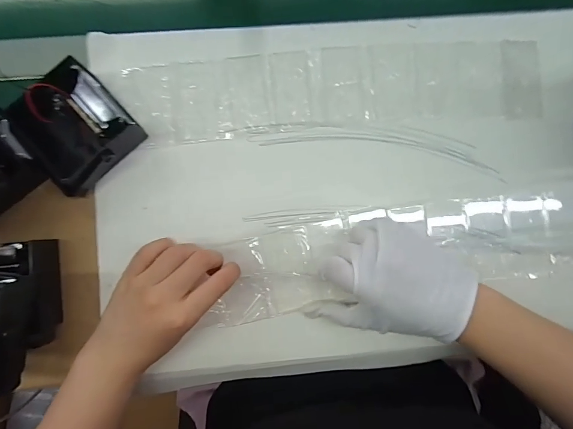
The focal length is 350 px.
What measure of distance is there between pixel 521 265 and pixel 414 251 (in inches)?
5.45

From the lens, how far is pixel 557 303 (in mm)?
352

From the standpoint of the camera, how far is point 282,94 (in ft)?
1.166

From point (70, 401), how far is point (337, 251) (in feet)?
0.841

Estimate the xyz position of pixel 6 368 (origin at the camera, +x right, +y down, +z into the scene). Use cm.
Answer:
(-21.4, 11.8, 26.5)

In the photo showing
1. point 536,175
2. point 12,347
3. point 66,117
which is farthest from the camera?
point 536,175

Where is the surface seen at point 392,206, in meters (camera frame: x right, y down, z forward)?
(0.108, -0.008, 0.352)

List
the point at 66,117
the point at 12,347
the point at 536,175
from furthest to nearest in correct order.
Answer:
the point at 536,175, the point at 66,117, the point at 12,347

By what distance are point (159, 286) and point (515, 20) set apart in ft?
1.524

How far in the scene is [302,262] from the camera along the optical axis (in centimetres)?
34.6

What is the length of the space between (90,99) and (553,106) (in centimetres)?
46.1

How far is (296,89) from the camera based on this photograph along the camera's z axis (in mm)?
356

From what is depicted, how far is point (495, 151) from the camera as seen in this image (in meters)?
0.363

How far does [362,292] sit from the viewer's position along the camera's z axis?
0.945 ft

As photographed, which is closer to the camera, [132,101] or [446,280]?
[446,280]

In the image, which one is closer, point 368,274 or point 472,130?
point 368,274

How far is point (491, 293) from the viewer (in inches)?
12.26

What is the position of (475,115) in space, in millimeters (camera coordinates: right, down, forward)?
(195, -102, 357)

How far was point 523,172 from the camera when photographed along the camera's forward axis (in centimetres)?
36.2

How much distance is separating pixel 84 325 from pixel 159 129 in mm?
203

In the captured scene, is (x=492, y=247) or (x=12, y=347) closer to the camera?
(x=12, y=347)

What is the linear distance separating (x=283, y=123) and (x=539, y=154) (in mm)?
269

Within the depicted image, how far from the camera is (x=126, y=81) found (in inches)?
13.84
